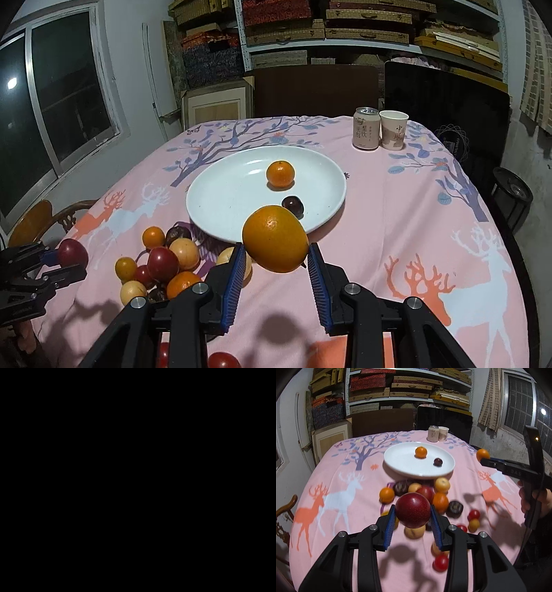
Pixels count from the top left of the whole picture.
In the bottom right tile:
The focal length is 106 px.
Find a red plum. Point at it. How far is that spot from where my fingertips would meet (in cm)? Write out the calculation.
Where the fingertips would meet: pixel (412, 509), depth: about 13.1 cm
Red plum: pixel (413, 510), depth: about 9.6 cm
Forward = object depth - fingertip depth = 9.6 - 13.1 = -3.5 cm
Right of the fingertips: about 0.1 cm
Down from the fingertips: about -0.8 cm
Distance = sqrt(forward^2 + right^2 + down^2) = sqrt((-3.5)^2 + 0.1^2 + (-0.8)^2) = 3.6 cm
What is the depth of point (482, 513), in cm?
22.1
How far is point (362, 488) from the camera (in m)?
0.28
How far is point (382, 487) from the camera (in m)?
0.29
